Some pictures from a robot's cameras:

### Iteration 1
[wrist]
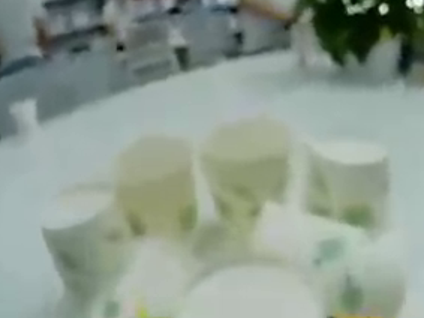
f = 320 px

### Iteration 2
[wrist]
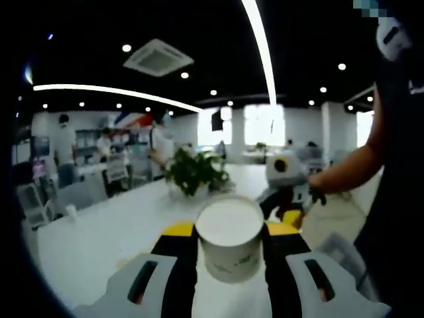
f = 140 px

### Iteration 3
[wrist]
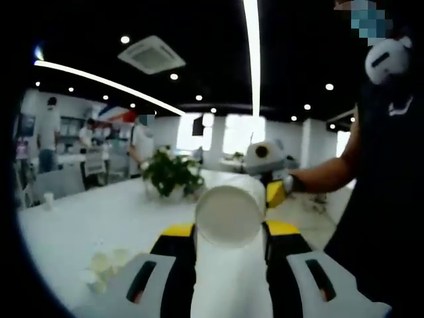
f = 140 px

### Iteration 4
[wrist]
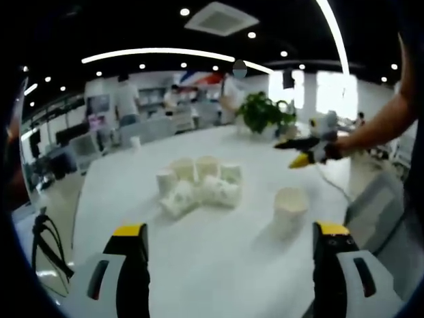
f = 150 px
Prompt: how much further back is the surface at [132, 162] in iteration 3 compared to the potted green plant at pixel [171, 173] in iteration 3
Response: by 57.3 cm

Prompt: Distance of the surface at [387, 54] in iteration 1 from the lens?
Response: I'd estimate 64.6 cm.

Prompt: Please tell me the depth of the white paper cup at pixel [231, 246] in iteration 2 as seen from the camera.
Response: Around 8.3 cm.

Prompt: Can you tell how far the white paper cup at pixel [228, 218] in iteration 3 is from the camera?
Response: It's about 10.5 cm away.

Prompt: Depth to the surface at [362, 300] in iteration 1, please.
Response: Roughly 14.0 cm.

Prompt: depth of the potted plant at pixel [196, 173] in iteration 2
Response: Roughly 76.2 cm.

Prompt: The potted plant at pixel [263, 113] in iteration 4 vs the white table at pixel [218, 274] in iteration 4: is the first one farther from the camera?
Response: Yes

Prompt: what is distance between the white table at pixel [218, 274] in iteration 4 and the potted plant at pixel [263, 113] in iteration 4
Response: About 80.7 cm.

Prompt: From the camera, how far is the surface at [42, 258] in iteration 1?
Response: About 27.5 cm.

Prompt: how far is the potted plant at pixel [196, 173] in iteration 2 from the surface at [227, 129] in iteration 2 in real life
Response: Somewhere around 479.9 cm.

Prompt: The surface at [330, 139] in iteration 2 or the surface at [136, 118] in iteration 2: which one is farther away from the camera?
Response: the surface at [136, 118] in iteration 2

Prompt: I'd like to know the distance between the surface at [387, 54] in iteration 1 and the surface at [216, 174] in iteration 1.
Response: approx 64.6 cm

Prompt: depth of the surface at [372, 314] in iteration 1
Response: 14.1 cm or so.

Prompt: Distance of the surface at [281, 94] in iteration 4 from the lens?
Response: It's 451.5 cm away.

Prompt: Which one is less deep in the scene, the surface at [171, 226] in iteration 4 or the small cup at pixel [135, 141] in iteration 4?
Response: The surface at [171, 226] in iteration 4 is nearer.

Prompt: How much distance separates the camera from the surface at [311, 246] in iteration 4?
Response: It's 20.1 cm away.

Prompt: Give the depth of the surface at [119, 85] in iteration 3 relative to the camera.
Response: 240.8 cm, roughly.

